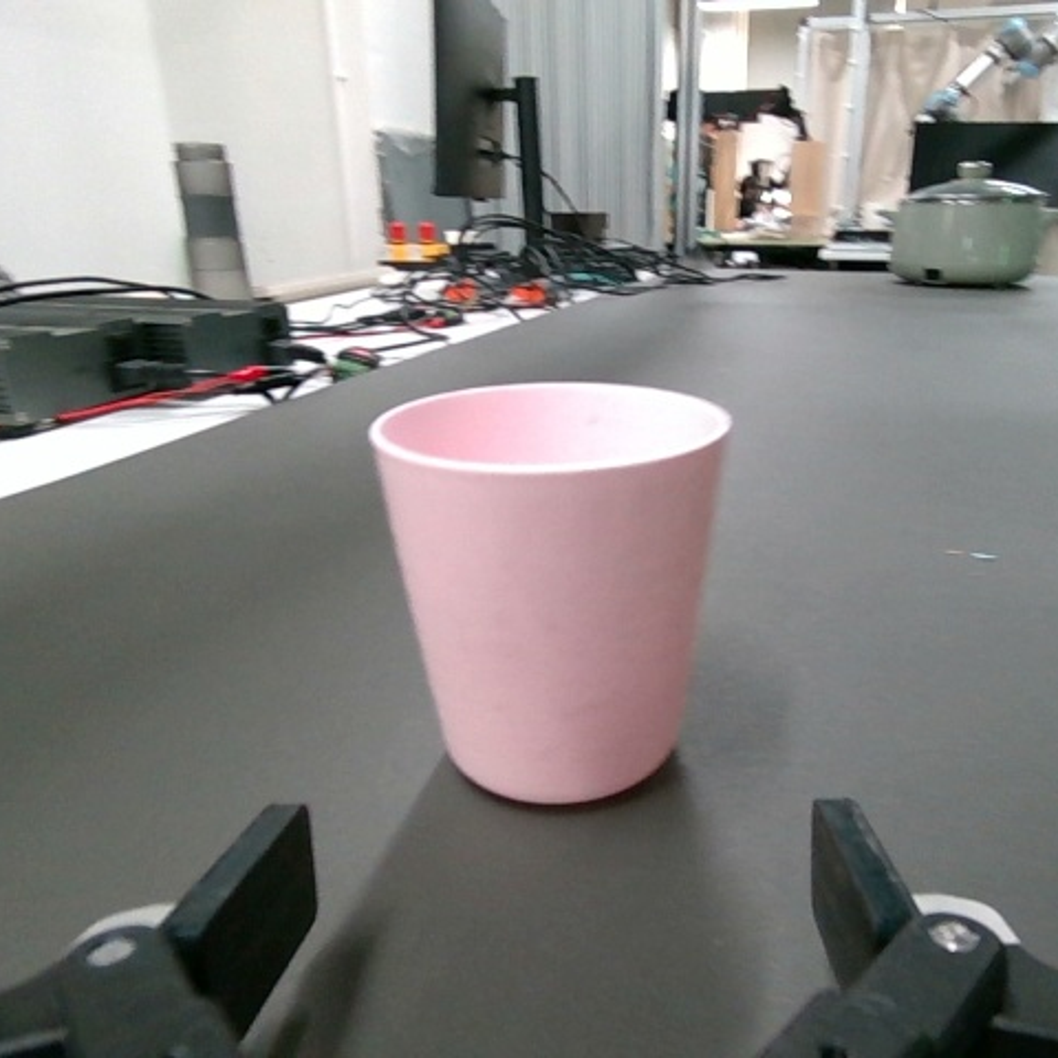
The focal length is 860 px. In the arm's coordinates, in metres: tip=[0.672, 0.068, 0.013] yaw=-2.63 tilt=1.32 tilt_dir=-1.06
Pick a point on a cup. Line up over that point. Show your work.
Cup: pixel (547, 587)
Spot straight below the gripper: (570, 891)
Offset right in the image ≈ -0.003 m
Offset up in the image ≈ 0.015 m
Image right, in the arm's axes = (cos(yaw), sin(yaw)) = (cos(-2.63), sin(-2.63)) = (-0.872, -0.490)
Image up, in the arm's axes = (-sin(yaw), cos(yaw)) = (0.490, -0.872)
Move = offset right * image right + offset up * image up = -0.003 * (-0.872, -0.490) + 0.015 * (0.490, -0.872) = (0.010, -0.012) m
New position = tip + move = (0.672, 0.068) + (0.010, -0.012) = (0.682, 0.056) m
Distance to move = sqrt(0.010^2 + (-0.012)^2) = 0.016 m
Lined up before moving (within 0.02 m)? 0.016 < 0.02, so yes
